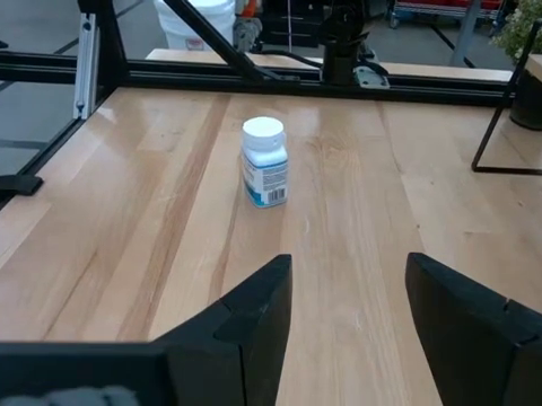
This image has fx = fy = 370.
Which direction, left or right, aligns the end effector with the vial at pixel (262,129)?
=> Looks like left.
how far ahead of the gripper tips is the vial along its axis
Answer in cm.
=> Estimated 26.0 cm.
